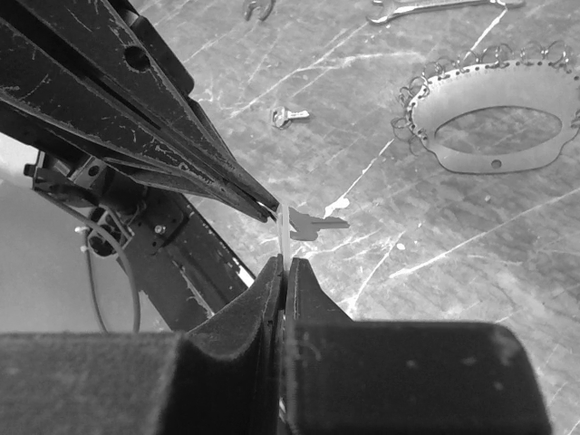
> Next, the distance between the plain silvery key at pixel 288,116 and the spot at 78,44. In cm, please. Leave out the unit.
36.1
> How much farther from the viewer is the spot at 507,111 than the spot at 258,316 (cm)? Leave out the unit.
29.5
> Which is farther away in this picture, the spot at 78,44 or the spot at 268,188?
spot at 268,188
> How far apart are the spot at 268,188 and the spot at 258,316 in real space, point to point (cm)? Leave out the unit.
39.2
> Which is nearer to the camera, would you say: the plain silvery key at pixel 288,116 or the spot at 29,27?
spot at 29,27
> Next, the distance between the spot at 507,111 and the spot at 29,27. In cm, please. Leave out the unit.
39.7
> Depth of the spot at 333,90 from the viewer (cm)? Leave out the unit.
46.8
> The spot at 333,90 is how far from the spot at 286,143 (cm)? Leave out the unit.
8.5
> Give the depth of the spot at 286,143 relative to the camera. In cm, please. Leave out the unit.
47.8
